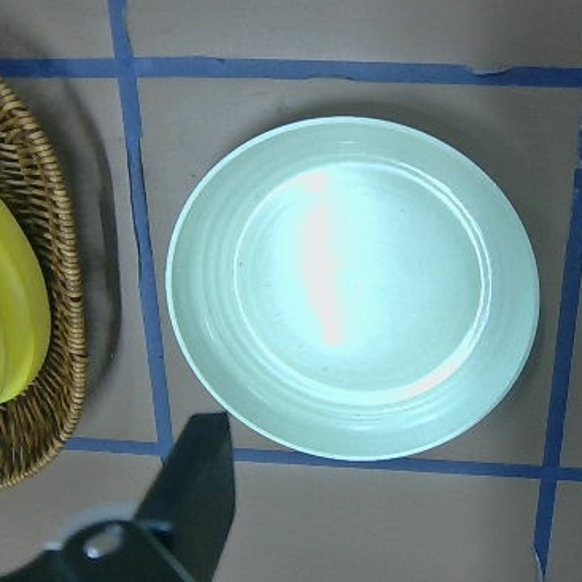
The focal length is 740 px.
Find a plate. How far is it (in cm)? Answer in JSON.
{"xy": [353, 282], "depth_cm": 40.7}
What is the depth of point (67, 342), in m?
0.401
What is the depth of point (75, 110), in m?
0.391
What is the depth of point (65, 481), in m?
0.481
